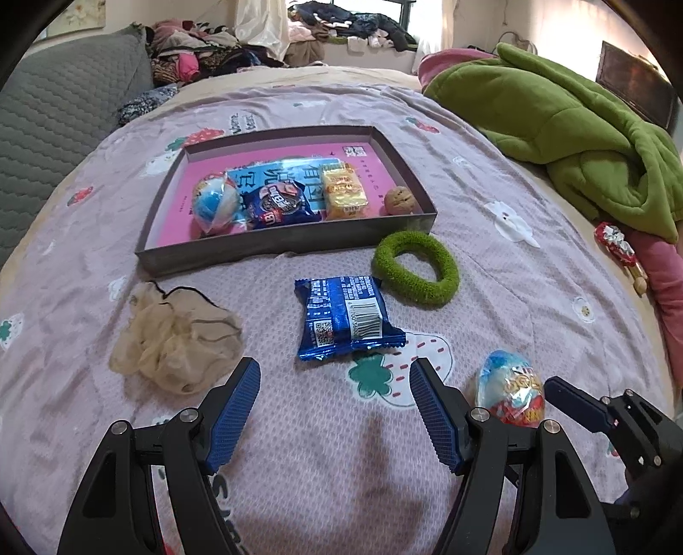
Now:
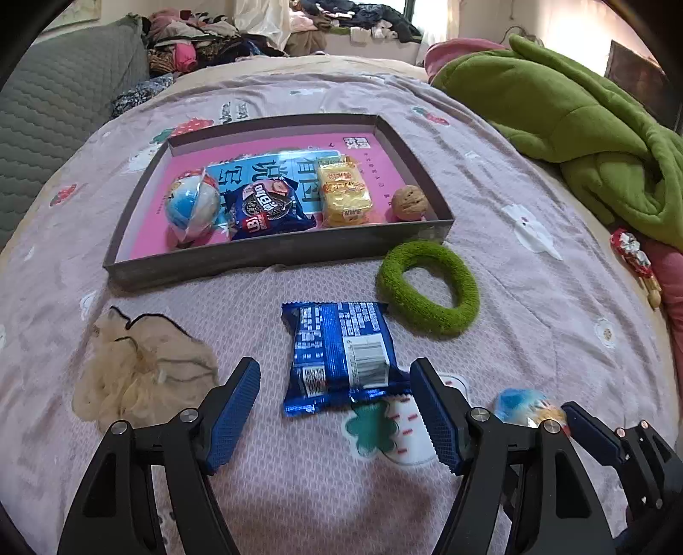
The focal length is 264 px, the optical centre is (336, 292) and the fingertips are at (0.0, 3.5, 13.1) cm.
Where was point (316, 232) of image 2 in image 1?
[321, 224]
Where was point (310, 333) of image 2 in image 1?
[319, 297]
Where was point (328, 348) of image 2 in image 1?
[333, 308]
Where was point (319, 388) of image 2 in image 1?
[327, 338]
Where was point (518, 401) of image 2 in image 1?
[499, 362]
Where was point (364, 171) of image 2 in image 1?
[361, 176]
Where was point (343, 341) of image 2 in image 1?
[345, 303]
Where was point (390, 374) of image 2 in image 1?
[384, 328]
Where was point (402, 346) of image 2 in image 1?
[394, 312]
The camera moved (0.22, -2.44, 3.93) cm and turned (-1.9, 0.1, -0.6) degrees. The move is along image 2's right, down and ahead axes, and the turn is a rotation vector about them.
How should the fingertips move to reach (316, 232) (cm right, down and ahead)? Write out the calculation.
Match in image 1: (321, 224)
Lens distortion: small
Corrected for the turn = (321, 224) rotated by (1.9, -0.1, 0.6) degrees = (321, 214)
Shift in y = 214 - 232 = -18 px
Pixels from centre = 214 - 292 = -78 px
Depth = (focal length · move down - pixels from centre · move ahead) / shift = (264 · (-2.44) - (-78) · 3.93) / (-18) = (-644.16 - (-306.54)) / (-18) = -337.62 / (-18) = 18.8 cm
Right of the camera = (x - centre x) · depth / focal length = (316 - 336) · 18.8 / 264 = -1.4 cm
Down from the camera = (y - centre y) · depth / focal length = (232 - 292) · 18.8 / 264 = -4.3 cm
From the fingertips = (right, down, depth) - fingertips = (-1.4, -4.3, 18.8) - (0.0, 3.5, 13.1) = (-1.4, -7.8, 5.7) cm
Between the fingers? no
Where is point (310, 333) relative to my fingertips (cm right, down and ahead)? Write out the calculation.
Match in image 1: (319, 297)
Lens distortion: small
Corrected for the turn = (319, 297) rotated by (1.9, -0.1, 0.6) degrees = (319, 288)
Shift in y = 288 - 333 = -45 px
Pixels from centre = 288 - 292 = -4 px
Depth = (focal length · move down - pixels from centre · move ahead) / shift = (264 · (-2.44) - (-4) · 3.93) / (-45) = (-644.16 - (-15.72)) / (-45) = -628.44 / (-45) = 14.0 cm
Right of the camera = (x - centre x) · depth / focal length = (310 - 336) · 14.0 / 264 = -1.4 cm
Down from the camera = (y - centre y) · depth / focal length = (333 - 292) · 14.0 / 264 = 2.2 cm
From the fingertips = (right, down, depth) - fingertips = (-1.4, 2.2, 14.0) - (0.0, 3.5, 13.1) = (-1.4, -1.3, 0.9) cm
Between the fingers? maybe
